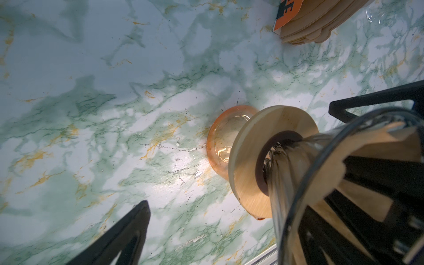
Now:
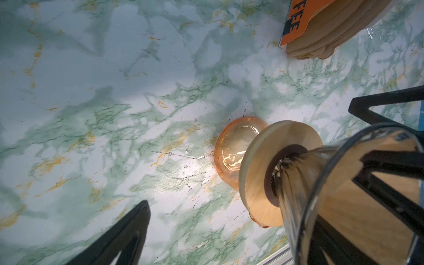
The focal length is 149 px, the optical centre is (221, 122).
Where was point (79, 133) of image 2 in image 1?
[61, 125]
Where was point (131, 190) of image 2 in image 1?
[121, 184]
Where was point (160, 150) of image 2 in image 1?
[149, 142]
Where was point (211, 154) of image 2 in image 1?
[204, 146]
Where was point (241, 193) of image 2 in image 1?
[231, 183]
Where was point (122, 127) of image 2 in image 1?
[107, 119]
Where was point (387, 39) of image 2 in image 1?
[387, 23]
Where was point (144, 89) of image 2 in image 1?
[129, 78]
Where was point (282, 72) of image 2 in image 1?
[277, 58]
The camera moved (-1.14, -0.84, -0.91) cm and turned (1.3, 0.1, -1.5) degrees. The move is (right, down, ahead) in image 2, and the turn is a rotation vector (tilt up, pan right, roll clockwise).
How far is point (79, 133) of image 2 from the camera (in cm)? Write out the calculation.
Match in image 1: (61, 125)
Lens distortion: small
With the camera's turn undone = (61, 125) rotated by (-1.3, -0.1, 1.5) degrees = (60, 124)
Parallax in x = 60 - 79 = -19 px
Pixels from centre = 60 - 221 = -161 px
Depth = (focal length * move right - pixels from centre * move ahead) / parallax = (149 * (-1.14) - (-161) * (-0.91)) / (-19) = (-169.86 - 146.51) / (-19) = -316.37 / (-19) = 16.7 cm
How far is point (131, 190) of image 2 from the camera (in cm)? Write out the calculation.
Match in image 1: (121, 184)
Lens distortion: small, but non-square pixels can throw off triangulation
Estimated depth: about 19.1 cm
